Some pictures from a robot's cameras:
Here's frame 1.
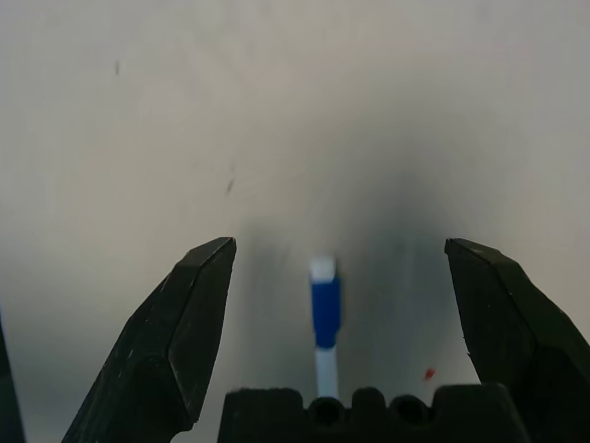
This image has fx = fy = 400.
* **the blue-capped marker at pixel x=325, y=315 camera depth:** 17 cm
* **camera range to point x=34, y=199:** 15 cm
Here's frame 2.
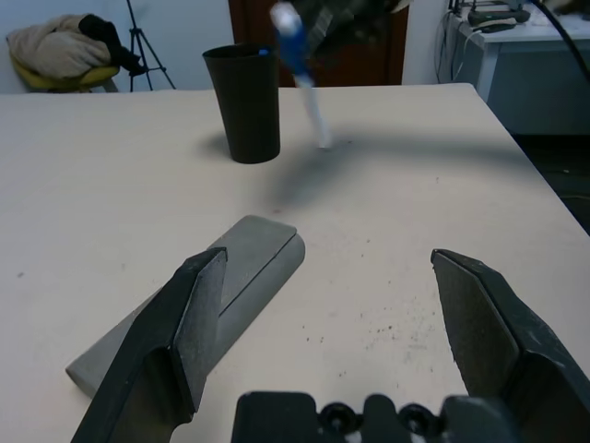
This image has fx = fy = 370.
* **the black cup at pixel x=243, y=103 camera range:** 36 cm
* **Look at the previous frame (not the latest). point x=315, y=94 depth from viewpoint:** 15 cm
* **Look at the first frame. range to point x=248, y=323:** 17 cm
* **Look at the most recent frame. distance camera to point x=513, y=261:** 25 cm
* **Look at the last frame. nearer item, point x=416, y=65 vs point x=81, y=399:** point x=81, y=399
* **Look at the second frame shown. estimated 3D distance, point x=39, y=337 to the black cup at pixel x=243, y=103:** 26 cm
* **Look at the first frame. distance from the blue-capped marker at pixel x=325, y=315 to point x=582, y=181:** 12 cm
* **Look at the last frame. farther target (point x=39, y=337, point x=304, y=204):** point x=304, y=204
